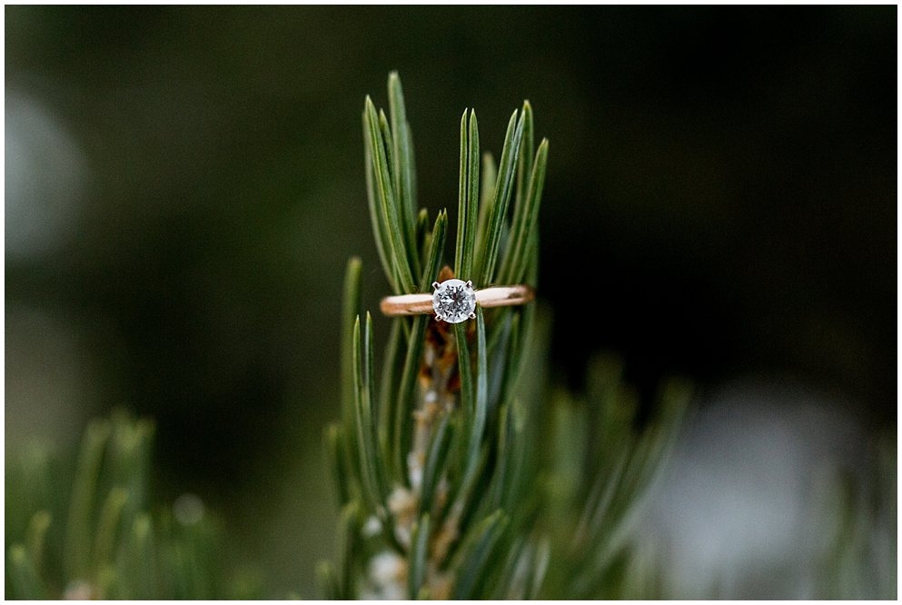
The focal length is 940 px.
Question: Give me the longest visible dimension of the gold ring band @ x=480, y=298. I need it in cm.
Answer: 1.9 cm

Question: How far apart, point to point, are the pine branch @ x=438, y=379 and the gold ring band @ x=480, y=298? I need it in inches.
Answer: 0.7 in

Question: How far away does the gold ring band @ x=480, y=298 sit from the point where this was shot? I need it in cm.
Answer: 11.5 cm

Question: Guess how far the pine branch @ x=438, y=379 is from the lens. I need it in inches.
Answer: 5.0 in

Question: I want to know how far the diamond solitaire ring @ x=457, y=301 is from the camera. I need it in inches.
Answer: 4.5 in

